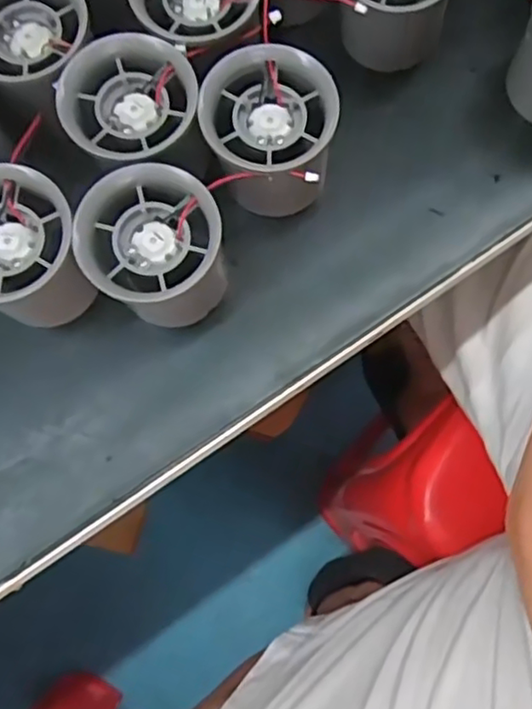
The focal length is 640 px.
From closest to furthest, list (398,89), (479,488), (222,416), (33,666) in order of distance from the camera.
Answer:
(222,416)
(398,89)
(479,488)
(33,666)

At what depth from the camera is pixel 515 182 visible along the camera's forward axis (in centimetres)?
30.3

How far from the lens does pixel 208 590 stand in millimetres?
974

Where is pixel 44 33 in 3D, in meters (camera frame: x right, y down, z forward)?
(-0.096, -0.140, 0.286)

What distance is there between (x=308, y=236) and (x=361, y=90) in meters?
0.082

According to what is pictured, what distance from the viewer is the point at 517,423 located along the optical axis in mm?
438

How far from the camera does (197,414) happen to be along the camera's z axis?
28.9 centimetres

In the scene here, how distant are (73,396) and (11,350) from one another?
36 millimetres

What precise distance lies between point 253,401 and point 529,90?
7.80 inches

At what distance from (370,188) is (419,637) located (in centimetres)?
29.3

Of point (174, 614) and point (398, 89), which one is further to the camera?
point (174, 614)

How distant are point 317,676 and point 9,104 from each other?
0.385m

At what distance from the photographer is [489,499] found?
521 millimetres

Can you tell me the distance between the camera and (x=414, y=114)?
0.316 metres

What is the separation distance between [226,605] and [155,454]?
75.0 centimetres

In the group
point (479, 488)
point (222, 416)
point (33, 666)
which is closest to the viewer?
point (222, 416)

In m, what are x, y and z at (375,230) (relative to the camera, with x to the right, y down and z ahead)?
(0.053, -0.060, 0.304)

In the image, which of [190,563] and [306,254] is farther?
[190,563]

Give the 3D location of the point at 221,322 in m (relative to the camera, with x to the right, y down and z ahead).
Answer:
(-0.020, -0.015, 0.295)

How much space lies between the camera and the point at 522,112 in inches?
12.13

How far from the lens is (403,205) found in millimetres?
306

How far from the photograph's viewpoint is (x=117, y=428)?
0.289 meters
